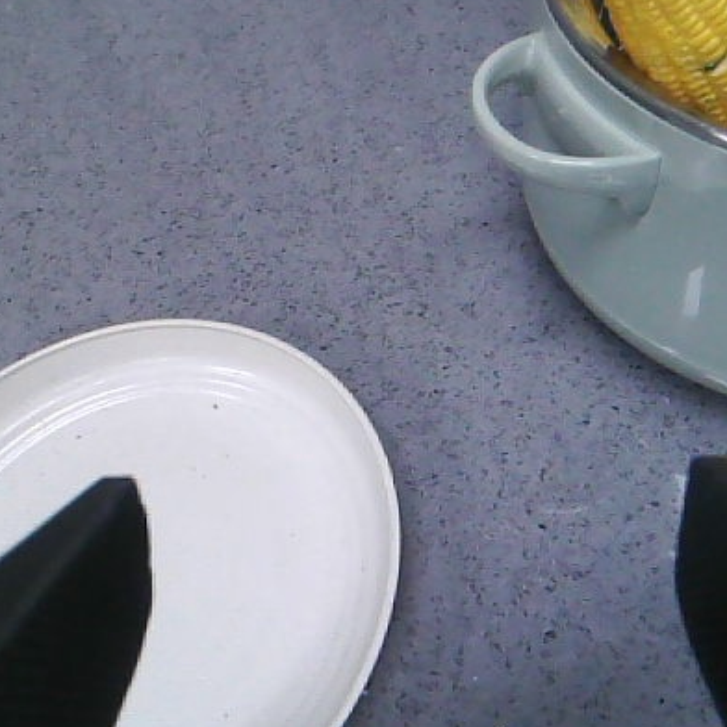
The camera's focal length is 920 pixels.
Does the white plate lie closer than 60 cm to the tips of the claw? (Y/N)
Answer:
Y
